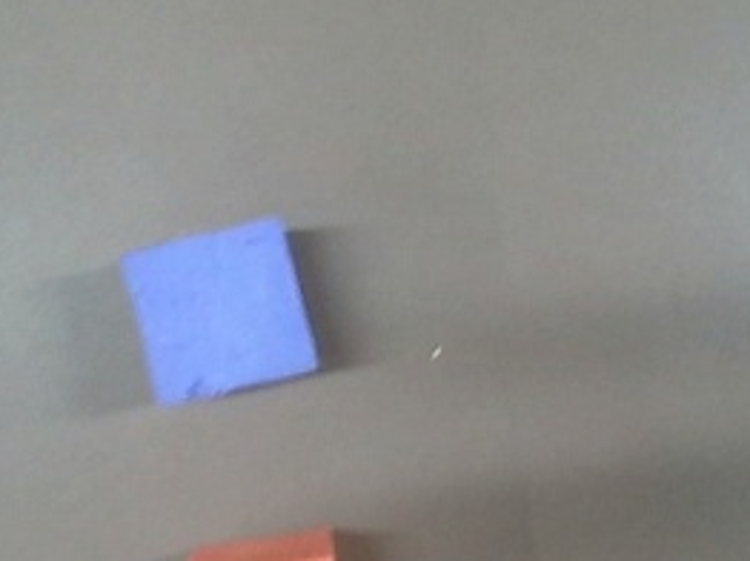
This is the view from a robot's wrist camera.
Q: What does the purple-blue cube measure across, in m? No need to be exact. Return JSON.
A: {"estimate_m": 0.06}
Q: Estimate the camera's range to the purple-blue cube. Use m. No need to be exact. Return JSON.
A: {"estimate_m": 0.41}
